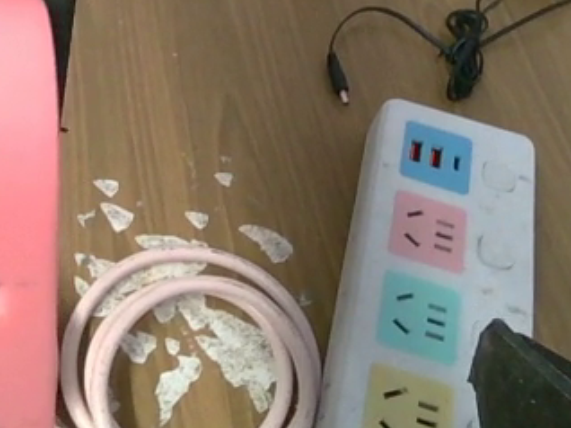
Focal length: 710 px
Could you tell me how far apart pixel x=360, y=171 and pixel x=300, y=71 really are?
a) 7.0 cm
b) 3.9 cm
a)
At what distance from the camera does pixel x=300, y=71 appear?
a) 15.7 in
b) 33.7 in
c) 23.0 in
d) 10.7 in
a)
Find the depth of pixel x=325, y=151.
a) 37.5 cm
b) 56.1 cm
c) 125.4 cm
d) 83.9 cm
a)
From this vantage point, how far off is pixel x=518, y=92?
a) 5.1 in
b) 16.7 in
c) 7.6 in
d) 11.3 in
b)
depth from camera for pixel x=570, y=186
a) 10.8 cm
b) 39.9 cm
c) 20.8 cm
b)
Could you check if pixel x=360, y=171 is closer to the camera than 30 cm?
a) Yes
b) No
b)
